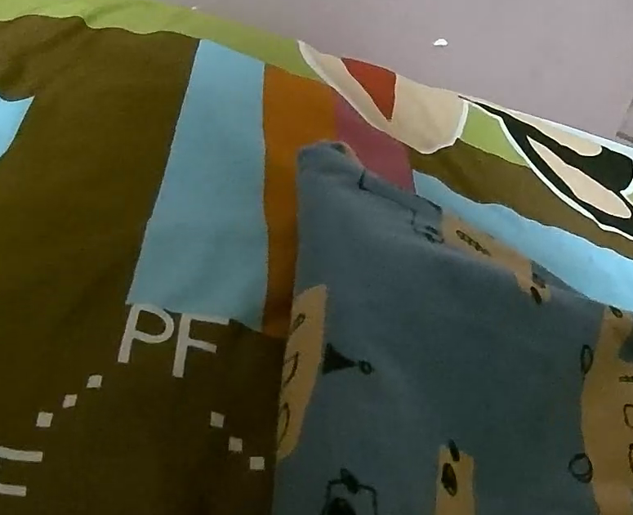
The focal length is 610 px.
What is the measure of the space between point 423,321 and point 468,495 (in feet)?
0.164

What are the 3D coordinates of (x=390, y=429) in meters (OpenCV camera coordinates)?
(0.018, 0.042, 0.145)

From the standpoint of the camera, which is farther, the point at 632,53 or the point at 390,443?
the point at 632,53

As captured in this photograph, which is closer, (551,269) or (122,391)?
(122,391)

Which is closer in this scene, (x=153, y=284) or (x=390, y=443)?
(x=390, y=443)

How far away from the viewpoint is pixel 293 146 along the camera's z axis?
284mm

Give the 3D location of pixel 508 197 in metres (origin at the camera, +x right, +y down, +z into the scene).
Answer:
(0.106, -0.036, 0.330)

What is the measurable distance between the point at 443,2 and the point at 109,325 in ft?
1.219

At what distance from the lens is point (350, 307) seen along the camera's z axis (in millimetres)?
165

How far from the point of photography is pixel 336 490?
0.431ft

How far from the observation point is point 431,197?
0.297m

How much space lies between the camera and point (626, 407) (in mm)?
180

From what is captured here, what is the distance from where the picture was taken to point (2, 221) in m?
0.196

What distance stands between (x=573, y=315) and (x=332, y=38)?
1.057ft

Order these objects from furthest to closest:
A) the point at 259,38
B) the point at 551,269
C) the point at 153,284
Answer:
the point at 259,38 > the point at 551,269 > the point at 153,284

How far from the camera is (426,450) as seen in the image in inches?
5.79

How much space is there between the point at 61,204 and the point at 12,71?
0.109m

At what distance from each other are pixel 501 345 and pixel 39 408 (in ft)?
0.440

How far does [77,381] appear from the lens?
0.159m

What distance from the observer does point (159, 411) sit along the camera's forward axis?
161 millimetres

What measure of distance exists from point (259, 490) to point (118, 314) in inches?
2.74

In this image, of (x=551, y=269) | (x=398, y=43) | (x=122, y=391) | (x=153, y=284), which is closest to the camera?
(x=122, y=391)

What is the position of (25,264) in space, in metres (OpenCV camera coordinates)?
(-0.096, -0.002, 0.184)
